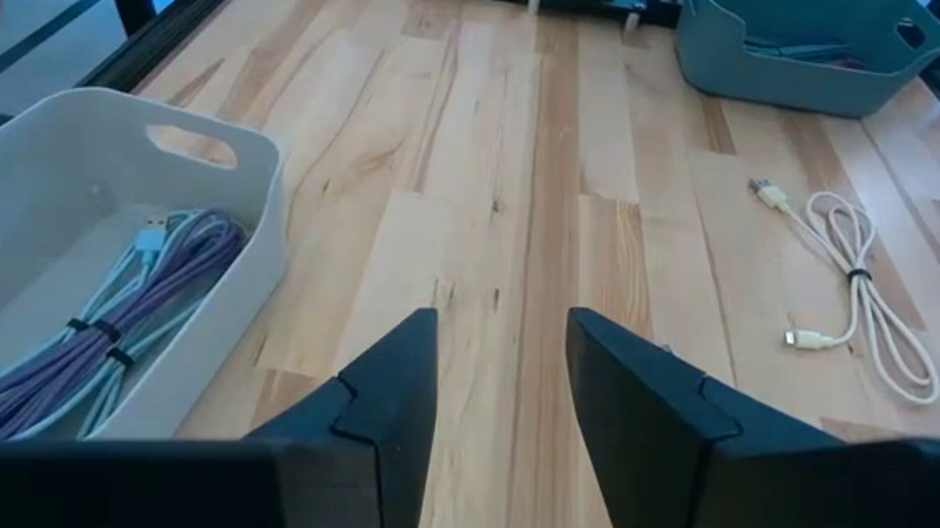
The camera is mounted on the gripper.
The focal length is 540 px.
fingertips to the light grey bin near (42, 198) (cm):
30.5
